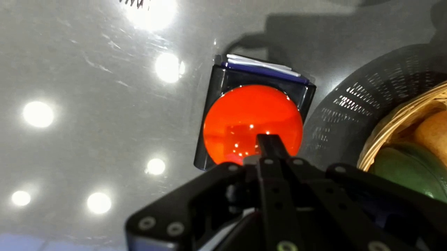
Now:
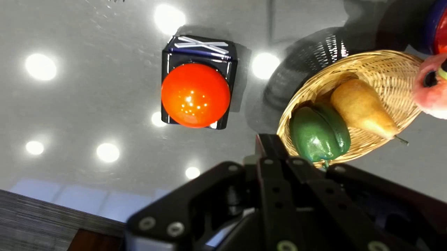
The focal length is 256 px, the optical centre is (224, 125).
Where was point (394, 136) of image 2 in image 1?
out of view
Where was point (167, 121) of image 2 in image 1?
[202, 167]
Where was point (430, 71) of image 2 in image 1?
out of view
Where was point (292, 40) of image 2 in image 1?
[362, 63]
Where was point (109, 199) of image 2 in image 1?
out of view
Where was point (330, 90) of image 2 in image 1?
[410, 126]
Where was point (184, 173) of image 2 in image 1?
hidden
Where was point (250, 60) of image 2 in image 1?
hidden
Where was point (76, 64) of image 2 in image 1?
[77, 93]
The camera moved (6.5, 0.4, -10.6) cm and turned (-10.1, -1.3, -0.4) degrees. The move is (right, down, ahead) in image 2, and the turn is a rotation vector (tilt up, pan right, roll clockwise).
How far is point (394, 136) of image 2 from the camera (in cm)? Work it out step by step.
Same point in image 1: out of view, so can't triangulate
Depth ≈ 35.6 cm
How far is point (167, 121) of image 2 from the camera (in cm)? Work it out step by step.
Same point in image 1: (202, 167)
Lens distortion: small
With the camera's turn undone = (202, 167) rotated by (10.1, 1.3, 0.4) degrees = (208, 121)
Shift in x = 208 - 167 = 41 px
Pixels from centre = 208 - 224 = -16 px
Depth = (focal length · move right - pixels from centre · move ahead) / shift = (256 · 6.5 - (-16) · (-10.6)) / 41 = (1664 - 169.6) / 41 = 1494.4 / 41 = 36.4 cm
